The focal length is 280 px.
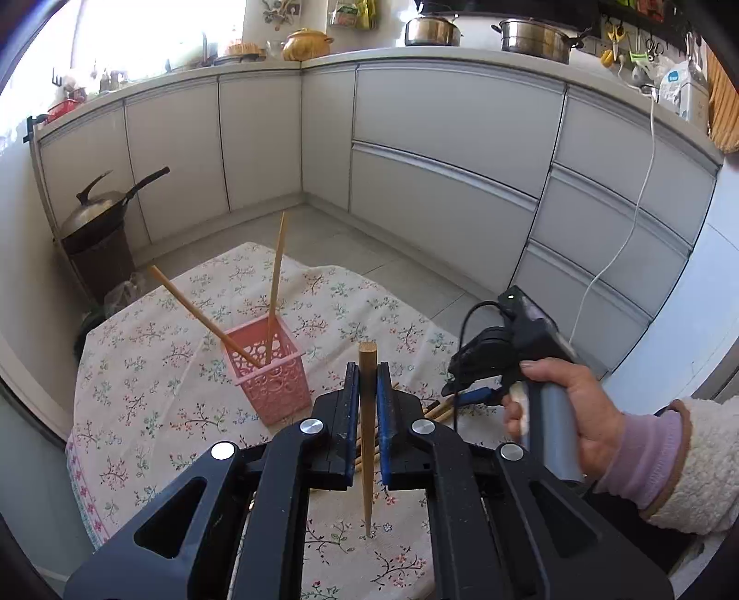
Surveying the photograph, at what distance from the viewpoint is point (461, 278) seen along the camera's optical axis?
3.072 feet

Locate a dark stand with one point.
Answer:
(105, 263)

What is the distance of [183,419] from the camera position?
0.287m

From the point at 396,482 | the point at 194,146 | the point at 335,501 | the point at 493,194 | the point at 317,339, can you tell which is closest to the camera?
the point at 396,482

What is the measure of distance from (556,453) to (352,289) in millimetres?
419

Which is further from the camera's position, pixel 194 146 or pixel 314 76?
pixel 314 76

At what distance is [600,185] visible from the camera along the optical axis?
448 mm

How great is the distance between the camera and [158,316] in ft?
1.328

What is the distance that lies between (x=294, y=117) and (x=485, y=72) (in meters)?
0.921

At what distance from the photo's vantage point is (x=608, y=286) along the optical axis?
1.734 ft

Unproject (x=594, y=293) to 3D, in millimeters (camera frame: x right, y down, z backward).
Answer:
(580, -21, -565)

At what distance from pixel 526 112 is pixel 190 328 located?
845 millimetres

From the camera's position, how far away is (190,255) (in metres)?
1.035

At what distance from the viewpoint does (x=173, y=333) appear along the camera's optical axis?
382 mm

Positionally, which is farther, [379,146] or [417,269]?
[417,269]

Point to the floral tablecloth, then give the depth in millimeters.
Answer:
(152, 416), 278 millimeters

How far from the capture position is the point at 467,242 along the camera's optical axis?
82.6cm

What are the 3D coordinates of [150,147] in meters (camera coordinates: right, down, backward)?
(-0.840, -0.591, -0.726)

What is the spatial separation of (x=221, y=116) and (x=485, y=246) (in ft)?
3.687

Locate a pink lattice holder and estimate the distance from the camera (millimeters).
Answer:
(272,378), 262 millimeters
